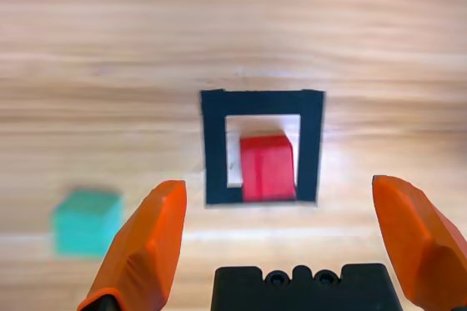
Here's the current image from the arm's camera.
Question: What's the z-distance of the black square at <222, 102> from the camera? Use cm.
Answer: 27.1

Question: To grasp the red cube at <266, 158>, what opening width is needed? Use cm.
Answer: 4.2

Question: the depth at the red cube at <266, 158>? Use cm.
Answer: 26.7

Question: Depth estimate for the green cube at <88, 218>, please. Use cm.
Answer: 25.5

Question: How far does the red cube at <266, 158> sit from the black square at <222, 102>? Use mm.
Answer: 59

